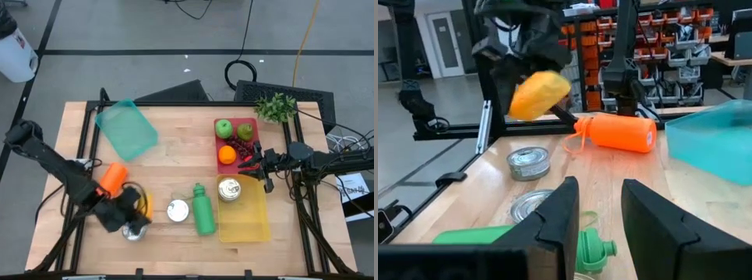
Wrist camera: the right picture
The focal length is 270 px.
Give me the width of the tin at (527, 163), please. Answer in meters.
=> ~0.075 m.
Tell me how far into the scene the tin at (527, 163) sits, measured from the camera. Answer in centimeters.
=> ~51.1 cm.
